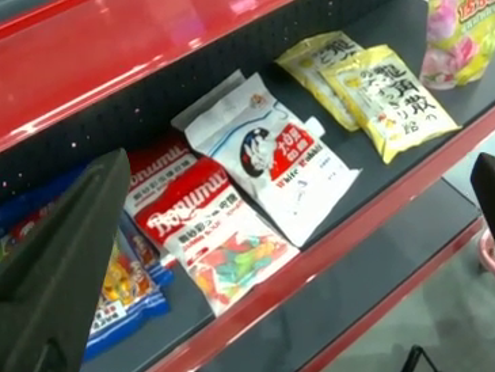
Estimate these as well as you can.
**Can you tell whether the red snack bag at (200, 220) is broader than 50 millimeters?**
Yes

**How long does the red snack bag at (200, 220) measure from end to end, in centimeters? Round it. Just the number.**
17

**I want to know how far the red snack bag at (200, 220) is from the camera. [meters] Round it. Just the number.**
0.54

